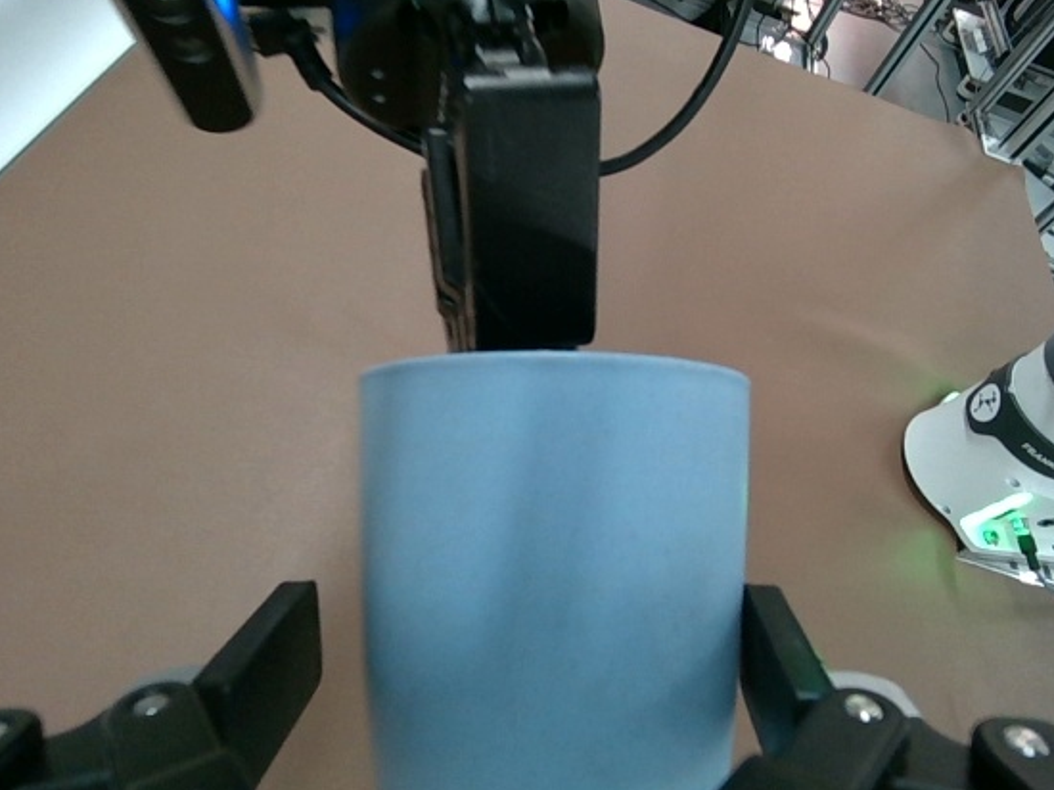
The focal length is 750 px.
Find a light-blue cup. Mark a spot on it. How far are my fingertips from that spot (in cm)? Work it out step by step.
Where the fingertips would meet: at (526, 630), depth: about 16.4 cm
Light-blue cup: at (556, 493), depth: about 12.3 cm
Ahead = object depth - fingertip depth = 12.3 - 16.4 = -4.1 cm
Right of the fingertips: about 0.8 cm
Down from the fingertips: about -3.8 cm
Total distance = sqrt(ahead^2 + right^2 + down^2) = sqrt((-4.1)^2 + 0.8^2 + (-3.8)^2) = 5.6 cm
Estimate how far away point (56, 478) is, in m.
0.55
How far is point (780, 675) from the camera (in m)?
0.12
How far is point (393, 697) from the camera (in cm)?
13.4
